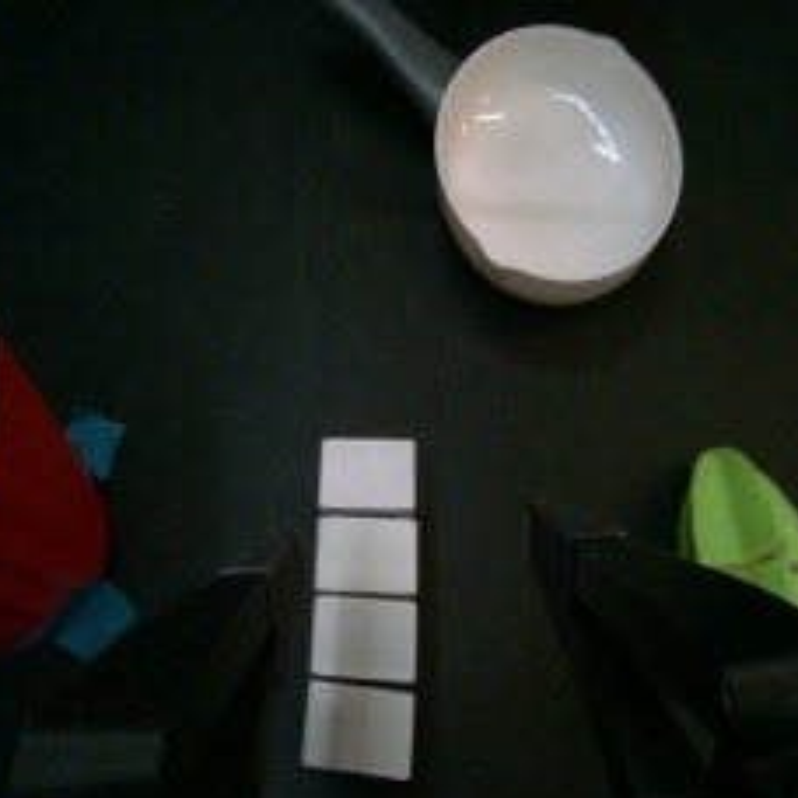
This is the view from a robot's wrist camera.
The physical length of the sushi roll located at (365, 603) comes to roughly 3.6 cm.
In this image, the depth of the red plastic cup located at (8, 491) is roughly 15.5 cm.
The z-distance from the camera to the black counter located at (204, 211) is 27.3 cm.
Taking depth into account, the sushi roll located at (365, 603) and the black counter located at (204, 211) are 17.4 cm apart.
